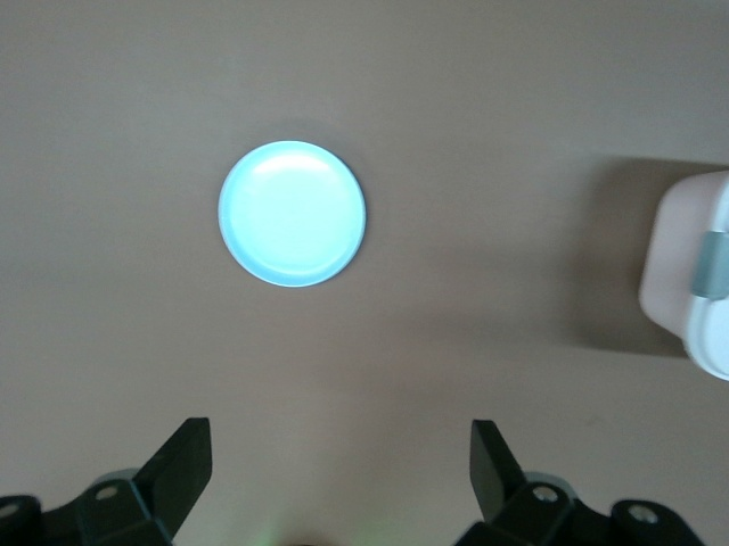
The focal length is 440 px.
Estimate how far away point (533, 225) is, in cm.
57.5
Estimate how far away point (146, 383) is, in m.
0.64
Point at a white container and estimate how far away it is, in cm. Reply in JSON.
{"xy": [685, 289], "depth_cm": 47.5}
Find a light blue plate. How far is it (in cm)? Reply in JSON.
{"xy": [292, 201], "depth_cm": 57.3}
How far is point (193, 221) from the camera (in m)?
0.59
